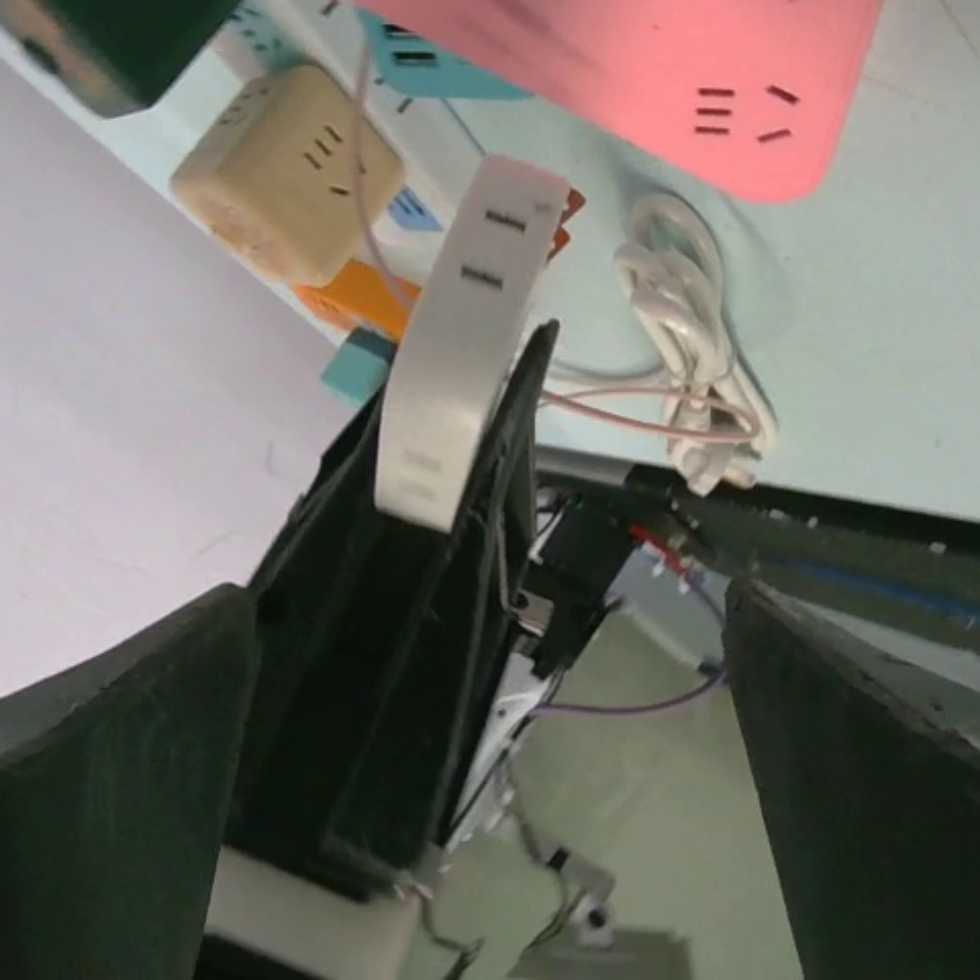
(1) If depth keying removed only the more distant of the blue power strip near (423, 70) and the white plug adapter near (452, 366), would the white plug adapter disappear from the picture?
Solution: No
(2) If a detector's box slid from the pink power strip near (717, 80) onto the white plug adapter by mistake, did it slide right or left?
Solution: Left
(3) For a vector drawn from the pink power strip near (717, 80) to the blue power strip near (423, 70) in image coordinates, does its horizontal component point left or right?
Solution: Left
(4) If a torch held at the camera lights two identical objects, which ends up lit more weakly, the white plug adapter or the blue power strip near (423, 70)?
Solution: The blue power strip
